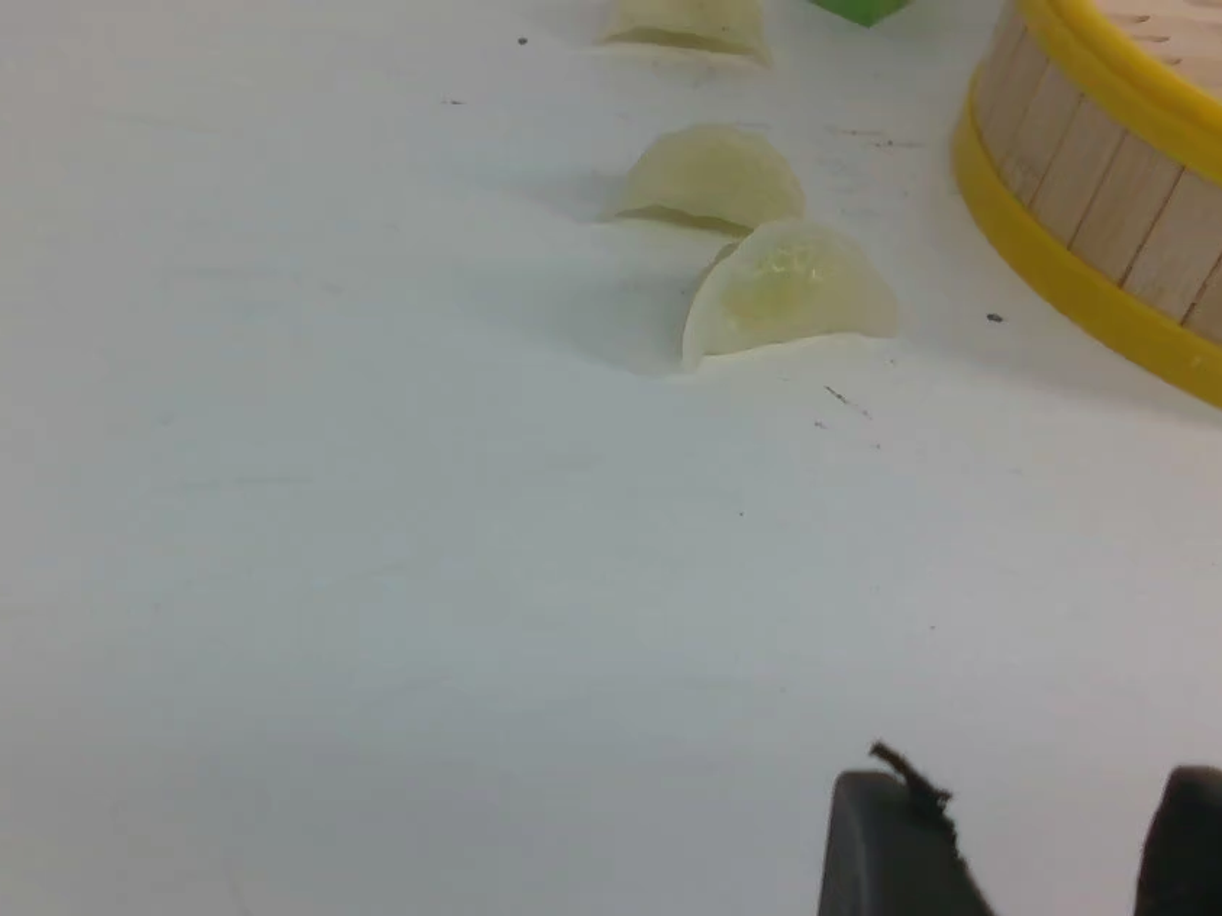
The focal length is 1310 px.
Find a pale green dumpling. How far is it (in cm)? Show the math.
Pixel: (795, 287)
Edge pixels: (772, 224), (791, 339)
Size in pixels = √((791 - 772)² + (339 - 224)²) = 117 px
Actual size ≈ 3.1 cm
Distance from the camera = focal length · actual size / size in pixels = 1310 · 3.1 / 117 = 34.7 cm
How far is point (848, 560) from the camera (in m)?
0.29
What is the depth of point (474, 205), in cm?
37.9
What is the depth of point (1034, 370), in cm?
35.1
